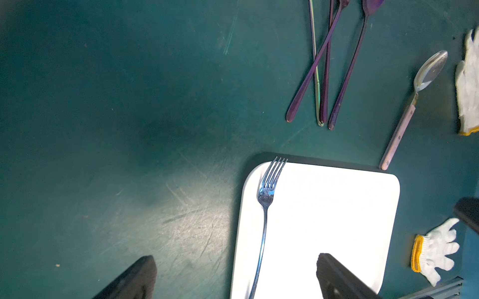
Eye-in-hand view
> To drag the silver fork at (265, 219) away from the spoon at (411, 107), should I pull it leftward in the picture?
Yes
> In a horizontally mirrored copy of this shot, the silver fork at (265, 219) sits on which side of the spoon at (411, 107), left or right?
Right
